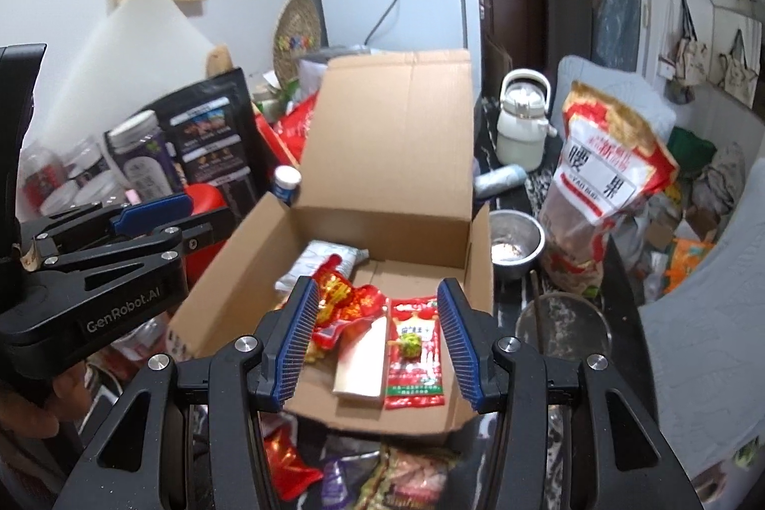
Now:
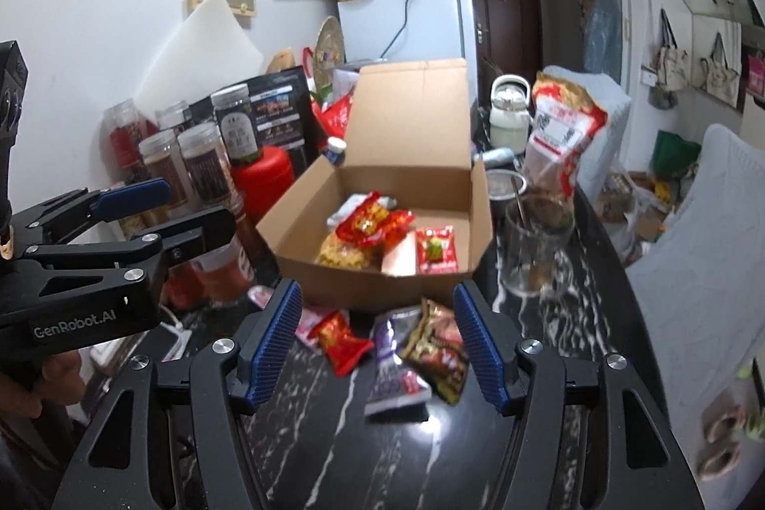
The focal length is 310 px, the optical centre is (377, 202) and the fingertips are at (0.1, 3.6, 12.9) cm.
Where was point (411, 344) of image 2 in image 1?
[362, 500]
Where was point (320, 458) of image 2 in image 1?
out of view
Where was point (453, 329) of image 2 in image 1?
[417, 482]
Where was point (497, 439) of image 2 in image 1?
out of view
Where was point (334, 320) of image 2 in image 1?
[275, 441]
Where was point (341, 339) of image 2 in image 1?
[282, 469]
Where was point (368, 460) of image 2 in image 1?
out of view
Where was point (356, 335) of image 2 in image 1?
[302, 459]
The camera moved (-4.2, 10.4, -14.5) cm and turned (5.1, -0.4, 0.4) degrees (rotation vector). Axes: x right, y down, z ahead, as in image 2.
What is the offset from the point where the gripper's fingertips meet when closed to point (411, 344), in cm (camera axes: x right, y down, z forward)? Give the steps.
Same point in image 1: (362, 500)
Lens distortion: too large to triangulate
Depth by eye: about 27.2 cm
Right of the camera: about 3.2 cm
Down from the camera: about 13.6 cm
Offset = (right, down, depth) - fingertips = (3.2, 13.6, 27.2) - (0.1, 3.6, 12.9) = (3.1, 10.0, 14.3) cm
Would the fingertips close on that exact spot? no
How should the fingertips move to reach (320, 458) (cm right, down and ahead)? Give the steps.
Same point in image 1: out of view, so can't triangulate
Depth by eye: about 21.6 cm
Right of the camera: about -5.4 cm
Down from the camera: about 24.4 cm
Offset = (right, down, depth) - fingertips = (-5.4, 24.4, 21.6) - (0.1, 3.6, 12.9) = (-5.5, 20.8, 8.7) cm
Would the fingertips close on that exact spot? no
